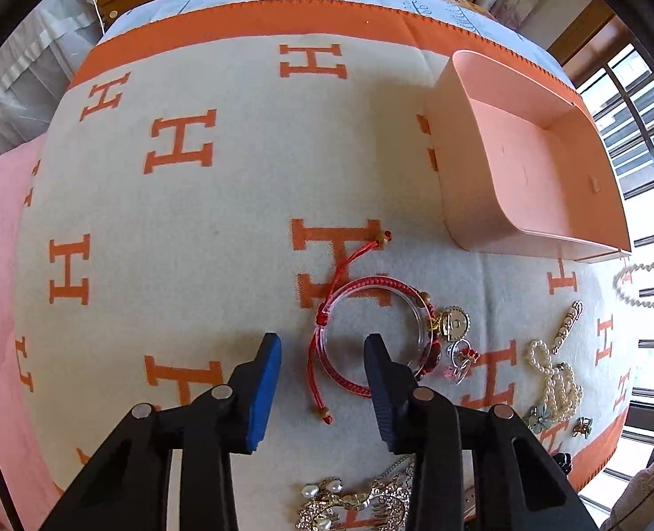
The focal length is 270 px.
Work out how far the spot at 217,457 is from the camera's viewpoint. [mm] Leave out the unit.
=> 49
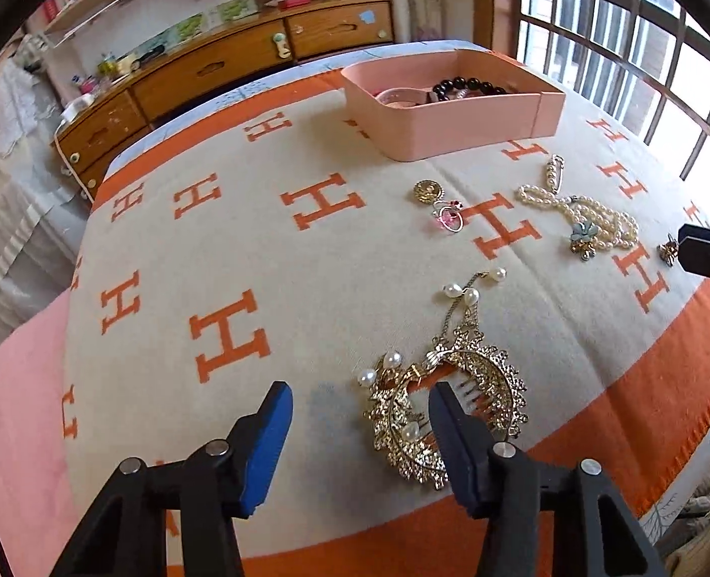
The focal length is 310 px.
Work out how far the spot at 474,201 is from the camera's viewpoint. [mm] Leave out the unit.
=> 189
